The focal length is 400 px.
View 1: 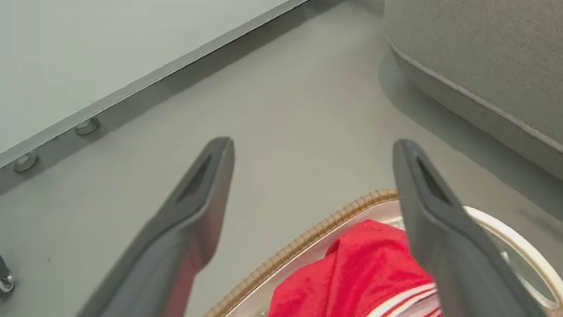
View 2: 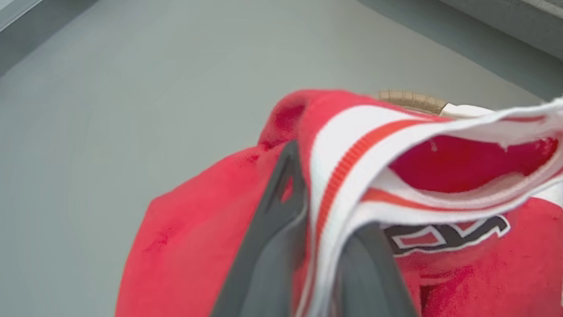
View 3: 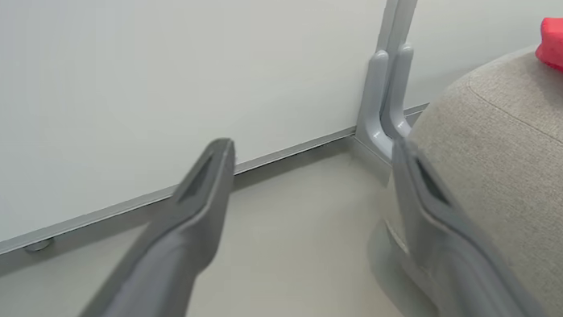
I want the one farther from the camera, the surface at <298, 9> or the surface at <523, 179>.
surface at <298, 9>
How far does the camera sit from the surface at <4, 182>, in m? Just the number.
0.459
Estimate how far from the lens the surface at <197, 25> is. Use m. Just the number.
0.470
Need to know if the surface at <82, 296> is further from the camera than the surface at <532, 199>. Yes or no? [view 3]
Yes
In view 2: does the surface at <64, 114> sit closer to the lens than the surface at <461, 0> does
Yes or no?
No
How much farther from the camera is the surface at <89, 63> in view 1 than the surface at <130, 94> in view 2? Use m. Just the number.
0.072
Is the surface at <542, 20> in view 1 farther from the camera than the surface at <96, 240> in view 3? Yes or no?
No
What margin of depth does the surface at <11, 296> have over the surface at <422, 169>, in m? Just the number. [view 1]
0.416
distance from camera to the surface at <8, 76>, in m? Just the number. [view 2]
0.502
